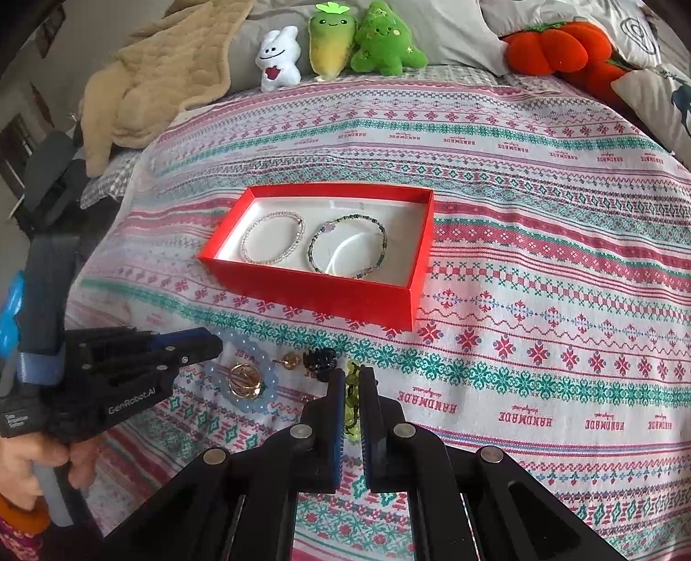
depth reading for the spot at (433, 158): 29.7 centimetres
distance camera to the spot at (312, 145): 35.7 centimetres
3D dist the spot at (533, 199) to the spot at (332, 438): 28.5 centimetres
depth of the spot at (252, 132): 41.9 centimetres
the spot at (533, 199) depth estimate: 23.2 centimetres
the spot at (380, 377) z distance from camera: 17.8 centimetres
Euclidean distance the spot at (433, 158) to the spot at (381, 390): 26.2 centimetres
